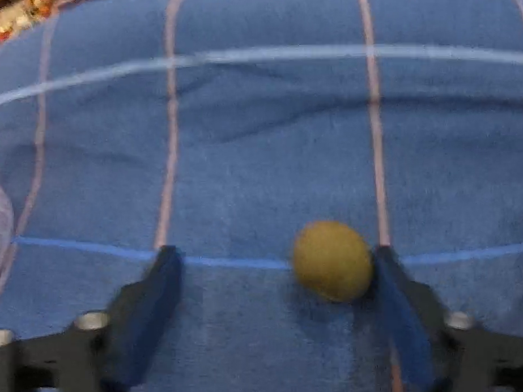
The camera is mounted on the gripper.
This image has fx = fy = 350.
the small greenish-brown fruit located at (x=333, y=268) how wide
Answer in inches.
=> 1.1 inches
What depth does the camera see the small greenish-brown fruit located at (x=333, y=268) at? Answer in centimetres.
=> 10.2 centimetres
